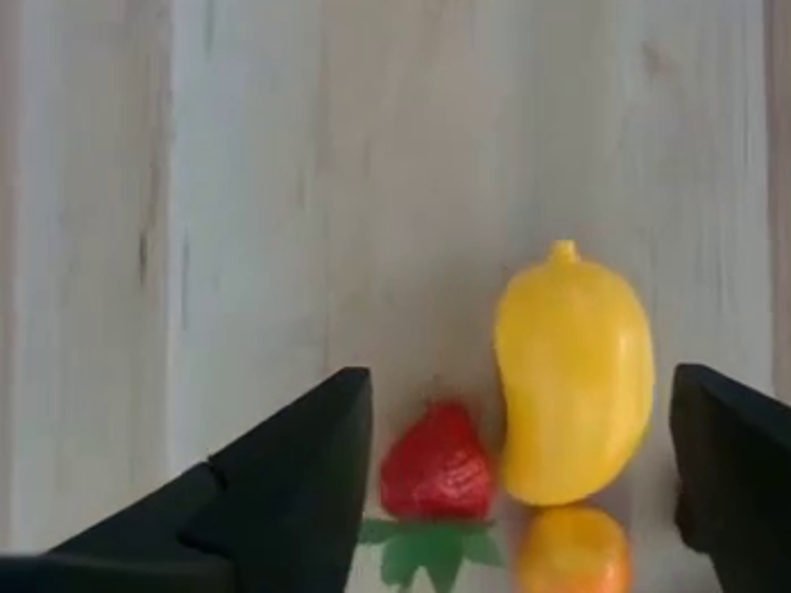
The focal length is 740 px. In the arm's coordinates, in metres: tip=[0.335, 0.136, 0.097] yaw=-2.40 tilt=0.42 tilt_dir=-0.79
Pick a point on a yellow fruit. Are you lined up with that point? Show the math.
Yellow fruit: pixel (574, 376)
Where the gripper would land: (513, 375)
Offset right in the image ≈ 0.015 m
Offset up in the image ≈ 0.000 m
Image right, in the arm's axes = (cos(yaw), sin(yaw)) = (cos(-2.40), sin(-2.40)) = (-0.737, -0.675)
Image up, in the arm's axes = (-sin(yaw), cos(yaw)) = (0.675, -0.737)
Move = offset right × image right + offset up × image up = 0.015 × (-0.737, -0.675) + 0.000 × (0.675, -0.737) = (-0.011, -0.010) m
New position = tip + move = (0.335, 0.136) + (-0.011, -0.010) = (0.324, 0.126) m
Length of the move = √((-0.011)² + (-0.010)²) = 0.015 m
Lined up (within 0.02 m)? 0.015 < 0.02, so yes
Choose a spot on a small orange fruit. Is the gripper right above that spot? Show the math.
Small orange fruit: pixel (574, 562)
Where the gripper would land: (513, 375)
Offset right in the image ≈ 0.016 m
Offset up in the image ≈ -0.050 m
Image right, in the arm's axes = (cos(yaw), sin(yaw)) = (cos(-2.40), sin(-2.40)) = (-0.737, -0.675)
Image up, in the arm's axes = (-sin(yaw), cos(yaw)) = (0.675, -0.737)
Move = offset right × image right + offset up × image up = 0.016 × (-0.737, -0.675) + (-0.050) × (0.675, -0.737) = (-0.046, 0.026) m
New position = tip + move = (0.335, 0.136) + (-0.046, 0.026) = (0.289, 0.162) m
Length of the move = √((-0.046)² + 0.026²) = 0.053 m
Lined up (within 0.02 m)? 0.053 ≥ 0.02, so no
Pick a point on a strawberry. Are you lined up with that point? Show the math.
Strawberry: pixel (438, 469)
Where the gripper would land: (513, 375)
Offset right in the image ≈ -0.019 m
Offset up in the image ≈ -0.024 m
Image right, in the arm's axes = (cos(yaw), sin(yaw)) = (cos(-2.40), sin(-2.40)) = (-0.737, -0.675)
Image up, in the arm's axes = (-sin(yaw), cos(yaw)) = (0.675, -0.737)
Move = offset right × image right + offset up × image up = -0.019 × (-0.737, -0.675) + (-0.024) × (0.675, -0.737) = (-0.002, 0.031) m
New position = tip + move = (0.335, 0.136) + (-0.002, 0.031) = (0.333, 0.167) m
Length of the move = √((-0.002)² + 0.031²) = 0.031 m
Lined up (within 0.02 m)? 0.031 ≥ 0.02, so no
